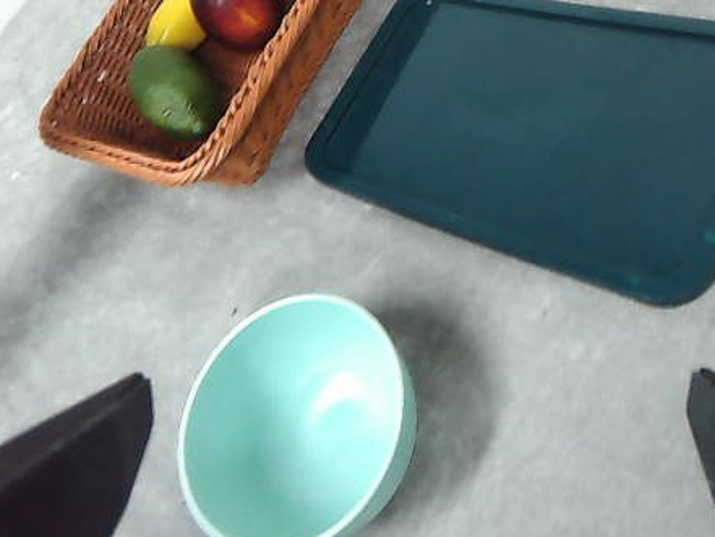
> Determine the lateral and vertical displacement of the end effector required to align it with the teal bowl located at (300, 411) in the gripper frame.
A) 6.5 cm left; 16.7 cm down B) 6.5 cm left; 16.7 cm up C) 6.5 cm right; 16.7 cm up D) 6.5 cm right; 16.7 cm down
A)
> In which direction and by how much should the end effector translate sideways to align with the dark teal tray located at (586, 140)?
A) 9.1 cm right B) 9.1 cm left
A)
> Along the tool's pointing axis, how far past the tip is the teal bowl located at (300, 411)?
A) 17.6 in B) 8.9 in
B)
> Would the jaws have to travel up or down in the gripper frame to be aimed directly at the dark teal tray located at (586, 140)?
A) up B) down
B)
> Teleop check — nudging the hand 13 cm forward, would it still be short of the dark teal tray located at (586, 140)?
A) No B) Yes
B)
